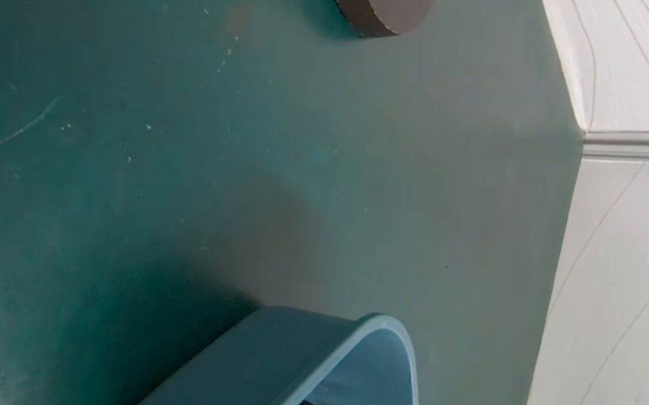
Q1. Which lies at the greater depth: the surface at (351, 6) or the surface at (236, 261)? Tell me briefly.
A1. The surface at (351, 6) is the more distant one.

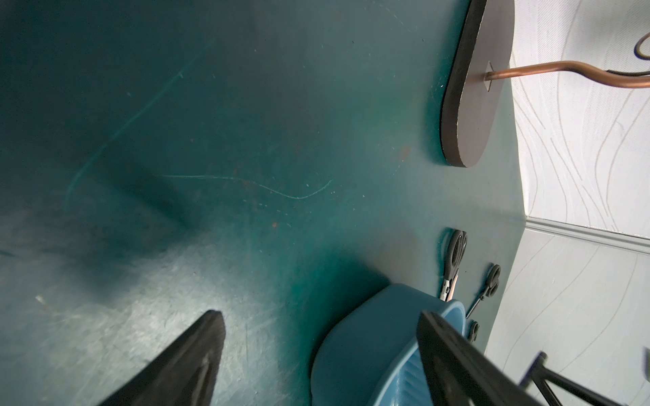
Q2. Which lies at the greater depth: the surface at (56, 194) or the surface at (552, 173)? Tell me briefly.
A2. The surface at (552, 173) is the more distant one.

